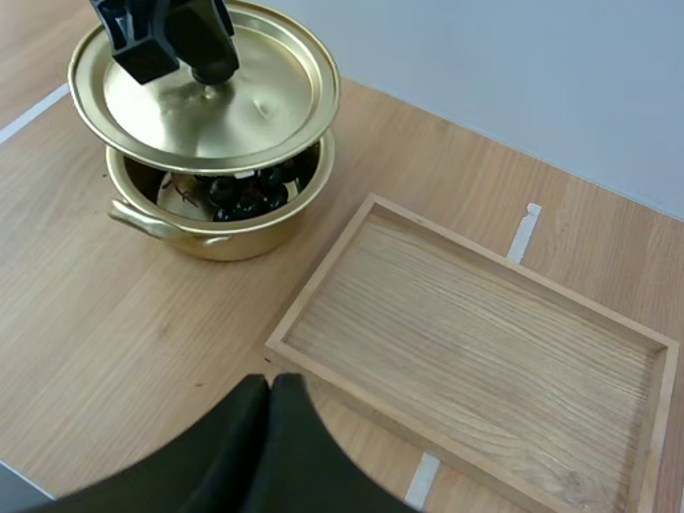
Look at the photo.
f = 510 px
> Depth-wise, which is further back, the spot at pixel x=540, y=246 or the spot at pixel x=644, y=505?
the spot at pixel x=540, y=246
> Checking: how far is the spot at pixel x=553, y=443 from the spot at pixel x=540, y=246?
17.0 centimeters
> Nearer to camera: the spot at pixel x=556, y=39, or the spot at pixel x=318, y=380?
the spot at pixel x=318, y=380
> Q: distance between the spot at pixel x=377, y=276 and the spot at pixel x=556, y=39?
23.9 centimeters
> Is distance camera to the spot at pixel x=207, y=208 smaller than 90 centimeters? True or false?
true
> Relative to the camera, is the spot at pixel x=377, y=276 farther off than the spot at pixel x=553, y=443? True or false?
true
> how far the spot at pixel x=207, y=208 from the spot at pixel x=318, y=380
14.7 centimeters
